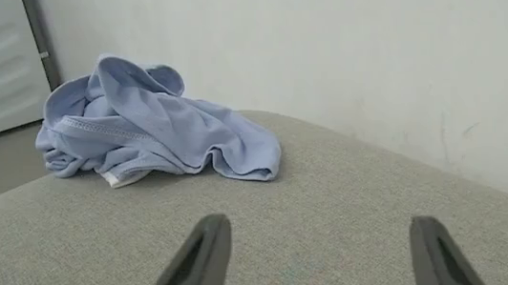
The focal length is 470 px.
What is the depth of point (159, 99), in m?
0.478
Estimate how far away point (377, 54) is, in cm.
64.3
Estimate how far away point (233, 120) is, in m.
0.514
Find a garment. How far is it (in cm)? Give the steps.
Position in the image: (144, 122)
Endpoints: (43, 109), (282, 151)
Span in the image = √((282 - 43)² + (151 - 109)²) = 243 px
Actual span ≈ 23.6 cm
Distance from the camera = focal length · actual span / span in the image = 470 · 23.6 / 243 = 45.6 cm
